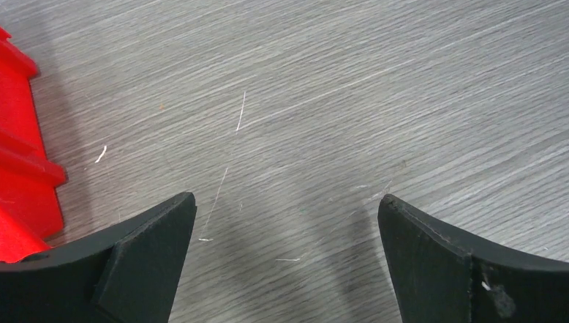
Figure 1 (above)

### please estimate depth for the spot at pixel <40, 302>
2.3in

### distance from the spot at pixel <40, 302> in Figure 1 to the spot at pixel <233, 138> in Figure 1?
5.7in

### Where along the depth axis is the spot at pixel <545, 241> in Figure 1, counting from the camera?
6.3in

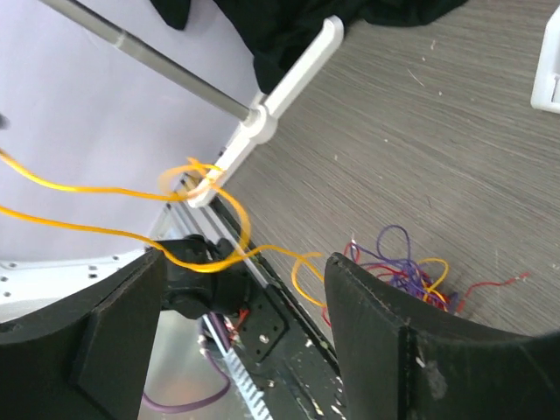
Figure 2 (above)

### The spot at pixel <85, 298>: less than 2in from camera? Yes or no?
No

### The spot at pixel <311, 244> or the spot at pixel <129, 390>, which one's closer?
The spot at pixel <129, 390>

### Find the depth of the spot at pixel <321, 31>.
21.8in

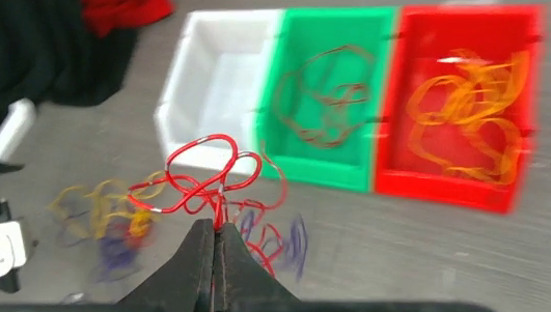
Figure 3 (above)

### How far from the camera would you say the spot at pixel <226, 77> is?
23.2in

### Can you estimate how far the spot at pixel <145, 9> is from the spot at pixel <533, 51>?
19.5in

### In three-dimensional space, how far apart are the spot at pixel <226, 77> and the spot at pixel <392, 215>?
10.7in

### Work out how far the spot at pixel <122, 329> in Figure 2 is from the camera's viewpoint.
3.9in

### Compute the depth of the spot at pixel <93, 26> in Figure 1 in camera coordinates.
9.4in

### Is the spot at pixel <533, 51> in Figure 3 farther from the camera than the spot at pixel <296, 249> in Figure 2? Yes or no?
No

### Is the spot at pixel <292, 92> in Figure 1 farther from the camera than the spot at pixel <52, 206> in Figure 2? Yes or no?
No

